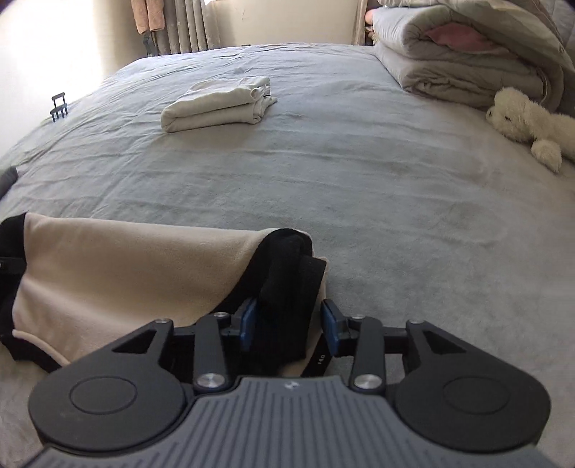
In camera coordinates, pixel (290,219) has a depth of 0.24 m.
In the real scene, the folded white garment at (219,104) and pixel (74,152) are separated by 0.35 m, point to point.
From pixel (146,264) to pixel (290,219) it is 0.14 m.
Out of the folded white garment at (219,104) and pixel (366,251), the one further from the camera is the folded white garment at (219,104).
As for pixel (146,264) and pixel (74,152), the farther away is pixel (74,152).
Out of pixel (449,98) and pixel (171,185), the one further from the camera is pixel (449,98).
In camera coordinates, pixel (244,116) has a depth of 0.39 m.
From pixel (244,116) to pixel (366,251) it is 0.30 m.
